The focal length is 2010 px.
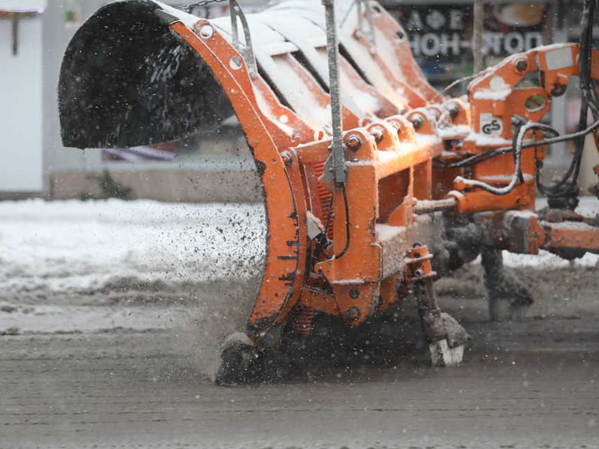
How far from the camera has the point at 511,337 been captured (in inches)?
430

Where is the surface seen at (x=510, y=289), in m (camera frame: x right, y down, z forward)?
(1.25, 0.39, 11.92)

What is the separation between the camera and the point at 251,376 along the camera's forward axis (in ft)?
30.0

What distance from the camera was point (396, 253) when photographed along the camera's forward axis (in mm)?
8983

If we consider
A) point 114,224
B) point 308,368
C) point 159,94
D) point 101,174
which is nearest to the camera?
point 308,368

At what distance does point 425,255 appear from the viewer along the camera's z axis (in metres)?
9.35

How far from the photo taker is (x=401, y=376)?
9.18m

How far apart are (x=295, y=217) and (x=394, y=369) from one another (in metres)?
1.20

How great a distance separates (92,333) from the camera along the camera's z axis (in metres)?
11.1

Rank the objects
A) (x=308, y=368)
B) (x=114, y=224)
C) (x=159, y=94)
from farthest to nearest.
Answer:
1. (x=114, y=224)
2. (x=159, y=94)
3. (x=308, y=368)

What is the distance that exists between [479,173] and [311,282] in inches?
94.4

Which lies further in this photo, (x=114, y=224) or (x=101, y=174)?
(x=101, y=174)

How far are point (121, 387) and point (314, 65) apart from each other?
9.08 ft

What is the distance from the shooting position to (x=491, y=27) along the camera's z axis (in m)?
25.9

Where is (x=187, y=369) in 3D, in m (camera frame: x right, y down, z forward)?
(-0.52, 0.68, 9.36)

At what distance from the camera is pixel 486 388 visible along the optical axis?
28.8 feet

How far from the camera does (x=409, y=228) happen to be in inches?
377

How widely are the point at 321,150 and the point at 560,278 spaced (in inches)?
221

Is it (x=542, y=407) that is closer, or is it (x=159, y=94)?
(x=542, y=407)

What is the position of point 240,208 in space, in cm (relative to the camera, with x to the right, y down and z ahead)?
(-58, -16, 1951)

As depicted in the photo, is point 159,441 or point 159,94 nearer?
point 159,441

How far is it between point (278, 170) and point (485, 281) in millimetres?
3831

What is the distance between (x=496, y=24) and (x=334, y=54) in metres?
17.7
